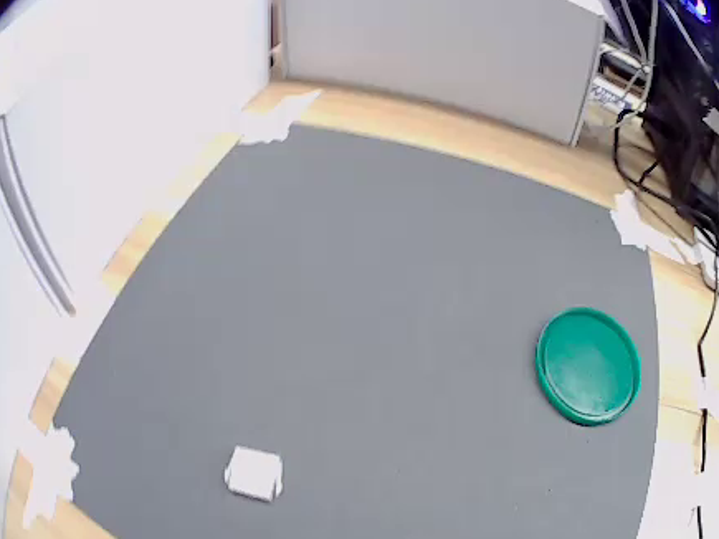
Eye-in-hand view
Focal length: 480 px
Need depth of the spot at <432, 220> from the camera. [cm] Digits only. 34.5
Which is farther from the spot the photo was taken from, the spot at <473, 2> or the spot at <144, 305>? spot at <473, 2>
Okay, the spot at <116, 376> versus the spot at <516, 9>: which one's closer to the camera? spot at <116, 376>
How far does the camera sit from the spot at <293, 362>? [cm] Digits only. 26.9
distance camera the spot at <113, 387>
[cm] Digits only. 25.1
